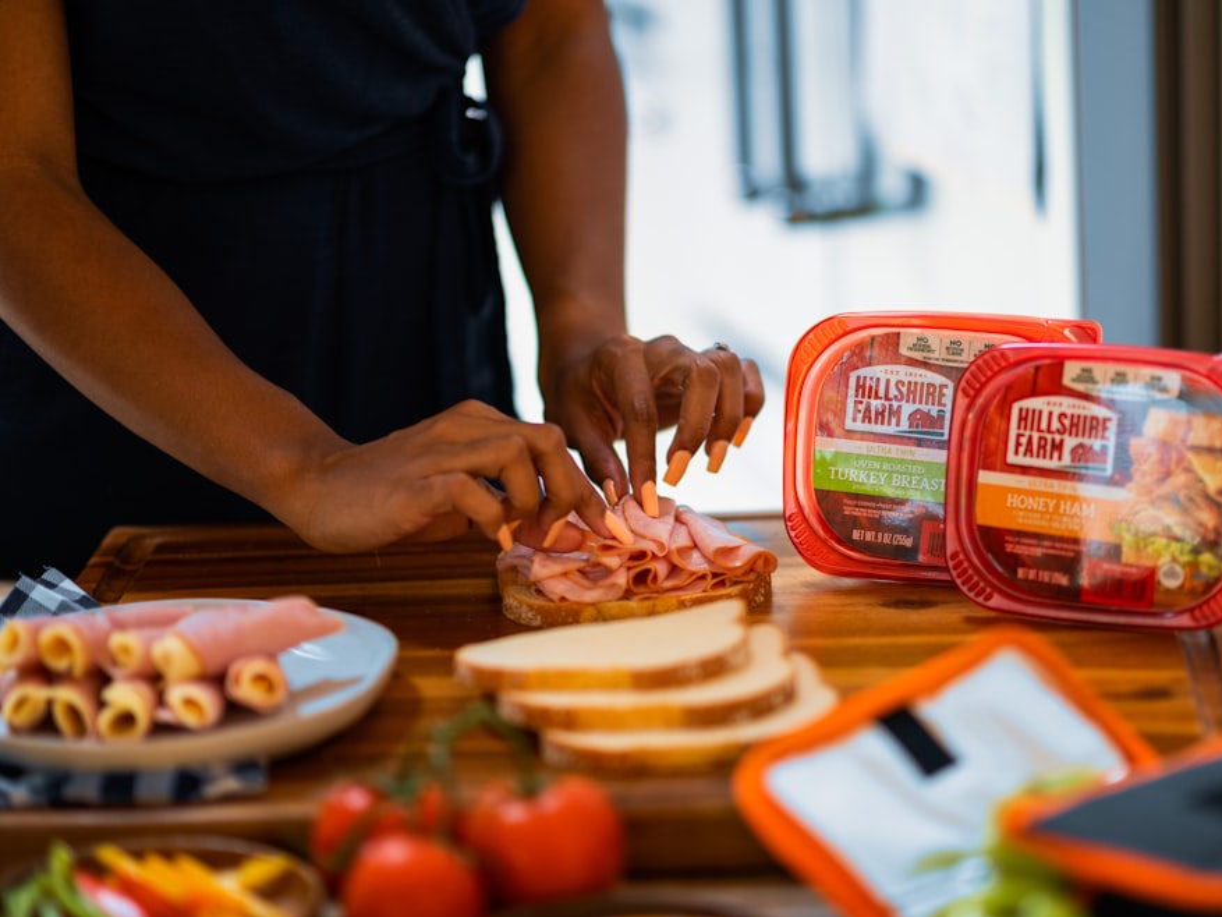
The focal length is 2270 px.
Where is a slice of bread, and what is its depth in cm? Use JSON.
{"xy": [668, 701], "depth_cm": 93.9}
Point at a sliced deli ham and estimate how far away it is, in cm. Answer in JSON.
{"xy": [641, 558], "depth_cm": 113.9}
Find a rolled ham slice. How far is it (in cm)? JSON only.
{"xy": [237, 636], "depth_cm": 94.4}
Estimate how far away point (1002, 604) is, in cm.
110.9
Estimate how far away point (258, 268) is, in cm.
133.4
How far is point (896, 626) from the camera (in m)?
1.103
